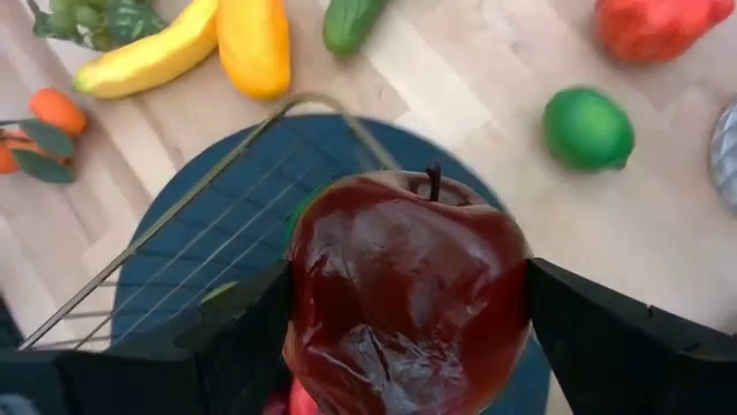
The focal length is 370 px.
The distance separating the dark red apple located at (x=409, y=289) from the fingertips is 0.018 m.
